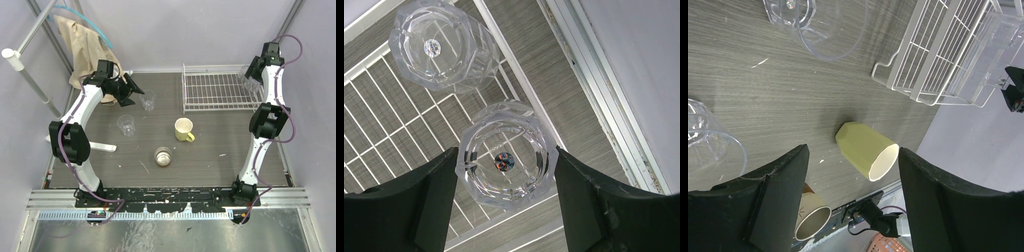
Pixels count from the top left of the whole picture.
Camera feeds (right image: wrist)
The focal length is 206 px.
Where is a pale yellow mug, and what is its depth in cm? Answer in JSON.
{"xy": [866, 150], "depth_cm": 35.9}
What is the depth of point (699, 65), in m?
0.211
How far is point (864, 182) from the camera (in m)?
0.638
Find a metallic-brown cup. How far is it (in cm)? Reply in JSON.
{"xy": [811, 220], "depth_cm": 40.2}
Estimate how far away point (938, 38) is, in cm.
30.9
